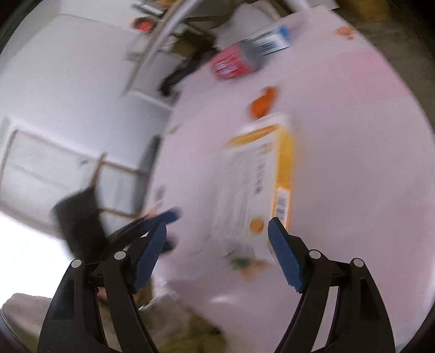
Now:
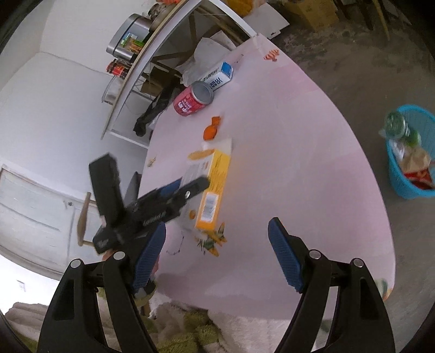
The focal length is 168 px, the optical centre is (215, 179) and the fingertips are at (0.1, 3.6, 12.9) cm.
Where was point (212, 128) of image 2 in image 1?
[264, 101]
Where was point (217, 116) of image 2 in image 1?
[271, 86]
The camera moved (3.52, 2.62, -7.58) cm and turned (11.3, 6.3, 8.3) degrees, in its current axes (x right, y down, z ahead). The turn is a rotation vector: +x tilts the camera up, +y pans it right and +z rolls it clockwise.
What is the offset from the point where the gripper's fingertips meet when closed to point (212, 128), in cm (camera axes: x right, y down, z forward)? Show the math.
Same point in image 1: (264, 101)
Lens distortion: too large to triangulate
Estimated depth ≈ 30.2 cm
Right of the camera ≈ -0.6 cm
Down from the camera ≈ -9.5 cm
From the fingertips = (right, down, depth) − fingertips = (-0.6, -9.5, 30.2) − (0.1, 3.6, 12.9) = (-0.7, -13.1, 17.3) cm
If I closed now, would that point be between the fingertips? no
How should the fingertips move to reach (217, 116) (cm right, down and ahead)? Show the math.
Same point in image 1: (271, 86)
Lens distortion: too large to triangulate
Estimated depth ≈ 31.0 cm
Right of the camera ≈ 0.4 cm
Down from the camera ≈ -12.3 cm
From the fingertips = (right, down, depth) − fingertips = (0.4, -12.3, 31.0) − (0.1, 3.6, 12.9) = (0.3, -15.9, 18.1) cm
If I closed now, would that point be between the fingertips? no
